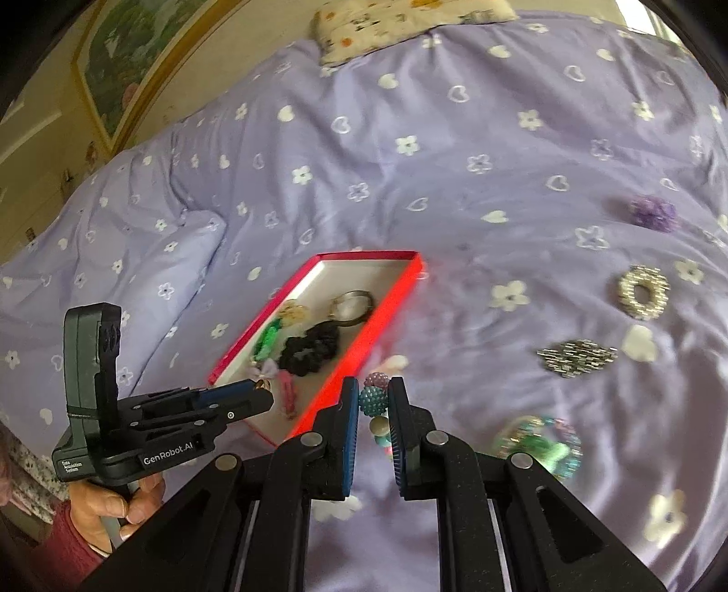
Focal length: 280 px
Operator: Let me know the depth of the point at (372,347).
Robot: 30.4 centimetres.
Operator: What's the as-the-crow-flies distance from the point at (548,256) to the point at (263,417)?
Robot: 37.7 centimetres.
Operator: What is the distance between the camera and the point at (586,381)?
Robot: 17.0 centimetres.
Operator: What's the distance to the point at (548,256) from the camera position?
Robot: 26.7 centimetres.
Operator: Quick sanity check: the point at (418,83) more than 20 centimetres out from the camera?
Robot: Yes.
